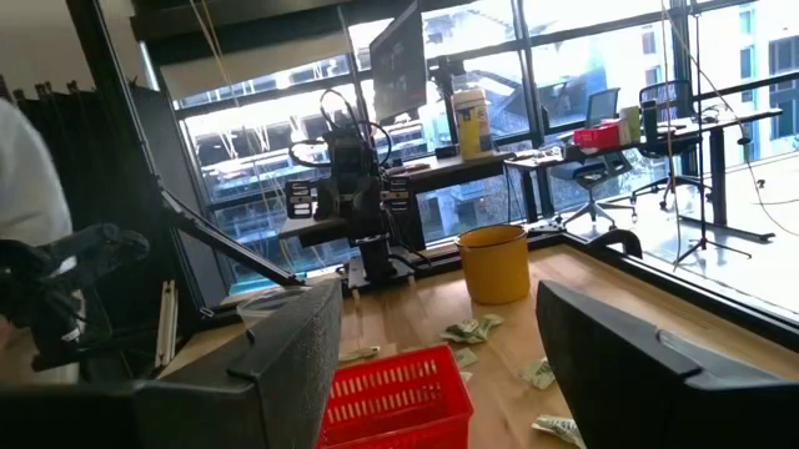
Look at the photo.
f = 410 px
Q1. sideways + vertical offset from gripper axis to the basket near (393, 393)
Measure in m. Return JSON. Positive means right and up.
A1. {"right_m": -0.022, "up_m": -0.247}

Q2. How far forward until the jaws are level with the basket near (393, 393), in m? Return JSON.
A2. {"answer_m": 0.228}

